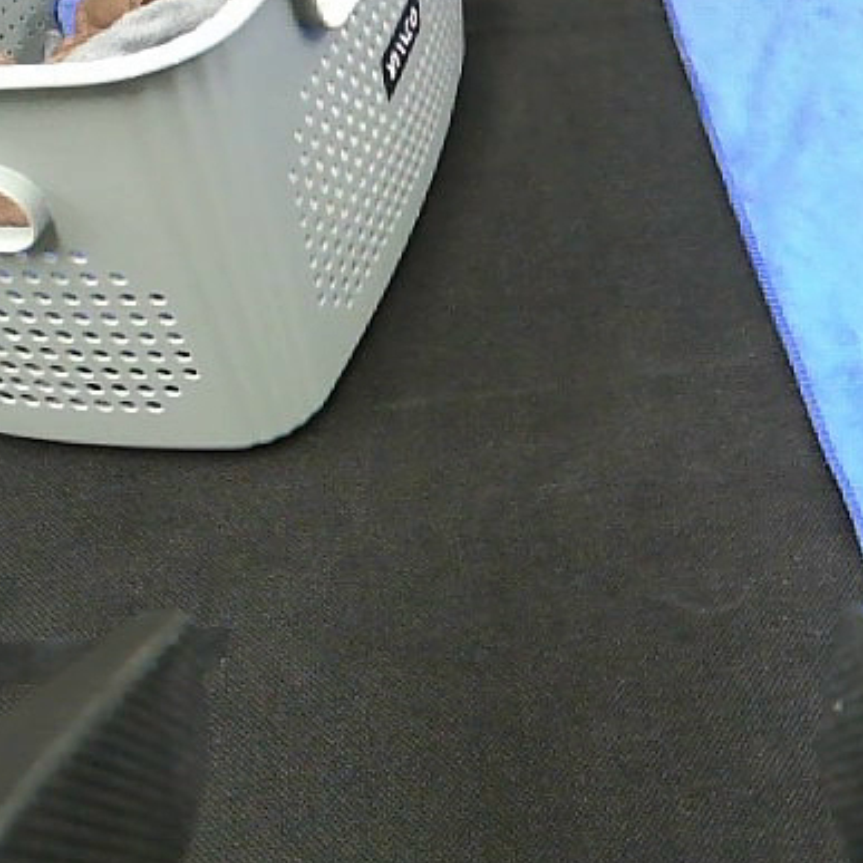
How far off is the basket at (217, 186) from the hand's fingertips? (in centimetres) A rough figure will do. -> Roughly 28 cm.
